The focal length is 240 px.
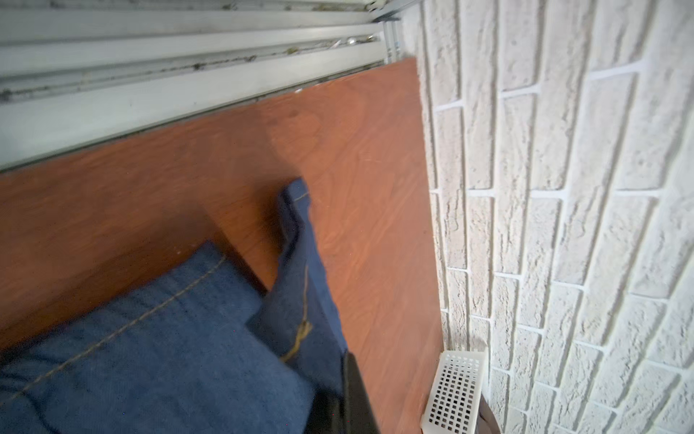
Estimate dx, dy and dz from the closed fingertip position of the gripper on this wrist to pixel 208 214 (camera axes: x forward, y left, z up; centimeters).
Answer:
(5.7, 8.1, 5.7)

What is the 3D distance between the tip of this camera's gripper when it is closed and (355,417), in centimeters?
3.1

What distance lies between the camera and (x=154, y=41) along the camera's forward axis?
0.145 meters

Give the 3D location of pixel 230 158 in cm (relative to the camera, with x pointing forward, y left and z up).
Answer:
(16.0, 7.3, 4.1)

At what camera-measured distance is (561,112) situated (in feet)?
1.095

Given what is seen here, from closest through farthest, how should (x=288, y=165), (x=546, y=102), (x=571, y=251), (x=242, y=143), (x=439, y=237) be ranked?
(x=242, y=143)
(x=288, y=165)
(x=546, y=102)
(x=571, y=251)
(x=439, y=237)

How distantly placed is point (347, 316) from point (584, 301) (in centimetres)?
46.9

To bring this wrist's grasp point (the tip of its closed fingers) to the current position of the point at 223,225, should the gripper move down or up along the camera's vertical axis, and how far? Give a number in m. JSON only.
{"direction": "up", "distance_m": 0.051}

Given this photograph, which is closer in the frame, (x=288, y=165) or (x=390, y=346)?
(x=288, y=165)

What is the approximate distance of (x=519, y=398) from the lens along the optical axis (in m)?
0.663

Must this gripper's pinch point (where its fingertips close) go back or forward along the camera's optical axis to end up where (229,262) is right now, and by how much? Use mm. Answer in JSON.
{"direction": "forward", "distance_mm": 66}

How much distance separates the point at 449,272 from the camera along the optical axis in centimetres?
56.8

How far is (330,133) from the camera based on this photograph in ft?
0.780

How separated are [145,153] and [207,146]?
0.104 ft

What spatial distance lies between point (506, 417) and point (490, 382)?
15.2 centimetres

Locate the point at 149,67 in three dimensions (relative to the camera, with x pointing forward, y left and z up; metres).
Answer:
(0.143, 0.113, 0.087)

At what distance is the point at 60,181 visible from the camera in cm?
10.3

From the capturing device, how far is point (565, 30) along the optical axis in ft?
0.970

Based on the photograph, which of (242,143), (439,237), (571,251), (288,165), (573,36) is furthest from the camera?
(439,237)

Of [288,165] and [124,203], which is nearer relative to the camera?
[124,203]

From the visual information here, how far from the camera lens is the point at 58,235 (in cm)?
10.3

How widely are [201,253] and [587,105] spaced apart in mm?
471

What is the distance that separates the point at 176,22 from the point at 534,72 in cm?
41.3

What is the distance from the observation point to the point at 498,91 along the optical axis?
1.174ft

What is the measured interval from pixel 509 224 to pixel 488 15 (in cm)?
30.8

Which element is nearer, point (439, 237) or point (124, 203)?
point (124, 203)

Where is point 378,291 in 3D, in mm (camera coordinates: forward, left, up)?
(342, -54, -86)
